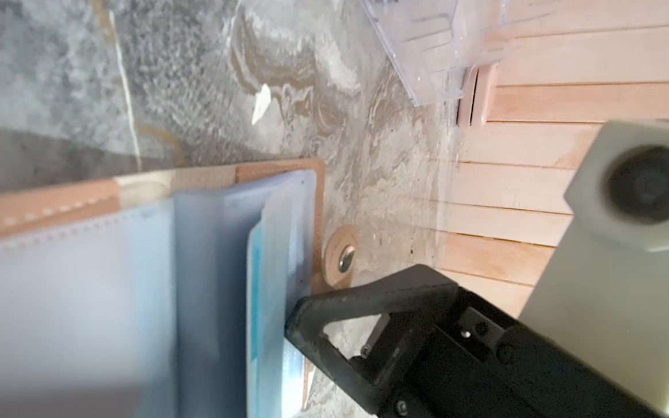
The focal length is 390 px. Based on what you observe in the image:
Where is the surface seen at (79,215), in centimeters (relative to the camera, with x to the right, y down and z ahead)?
(-4.5, 0.1, 6.1)

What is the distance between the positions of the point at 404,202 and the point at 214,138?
0.247 metres

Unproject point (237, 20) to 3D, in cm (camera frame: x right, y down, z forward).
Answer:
(-2.6, -4.5, 10.0)

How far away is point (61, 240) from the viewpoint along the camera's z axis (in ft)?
0.191

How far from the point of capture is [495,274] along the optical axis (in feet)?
2.399

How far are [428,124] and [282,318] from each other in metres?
0.277

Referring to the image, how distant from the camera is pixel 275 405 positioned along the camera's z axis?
0.394 ft

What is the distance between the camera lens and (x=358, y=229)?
22.1 cm

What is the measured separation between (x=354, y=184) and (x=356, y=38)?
62 millimetres

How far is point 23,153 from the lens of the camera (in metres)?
0.053

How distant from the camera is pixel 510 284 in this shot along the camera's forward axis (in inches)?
28.53

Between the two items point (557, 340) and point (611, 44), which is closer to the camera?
point (557, 340)

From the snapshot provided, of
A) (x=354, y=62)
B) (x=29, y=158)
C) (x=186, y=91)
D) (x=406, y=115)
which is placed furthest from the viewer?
(x=406, y=115)

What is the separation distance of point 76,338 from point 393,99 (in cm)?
22.0

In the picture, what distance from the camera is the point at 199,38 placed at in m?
0.088

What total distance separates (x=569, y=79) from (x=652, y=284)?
0.658m

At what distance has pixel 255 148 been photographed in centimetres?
11.5

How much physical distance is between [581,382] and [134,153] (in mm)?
142

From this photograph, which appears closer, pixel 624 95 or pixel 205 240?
pixel 205 240

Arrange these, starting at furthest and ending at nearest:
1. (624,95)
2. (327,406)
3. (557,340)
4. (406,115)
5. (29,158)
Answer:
(624,95) > (406,115) > (327,406) > (557,340) > (29,158)

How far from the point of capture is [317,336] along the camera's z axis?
0.433ft

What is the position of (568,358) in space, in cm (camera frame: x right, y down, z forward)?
(7.1, 4.5, 13.6)

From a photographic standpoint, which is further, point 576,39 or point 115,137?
point 576,39
